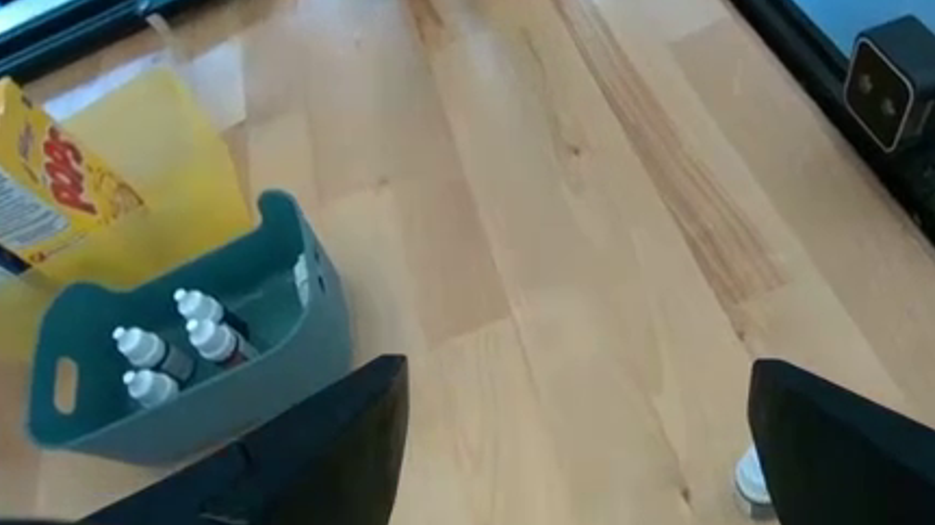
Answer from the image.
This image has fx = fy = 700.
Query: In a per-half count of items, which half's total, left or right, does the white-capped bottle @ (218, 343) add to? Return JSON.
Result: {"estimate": "left"}
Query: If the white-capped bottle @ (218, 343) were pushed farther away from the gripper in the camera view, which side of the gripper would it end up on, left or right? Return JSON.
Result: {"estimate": "left"}
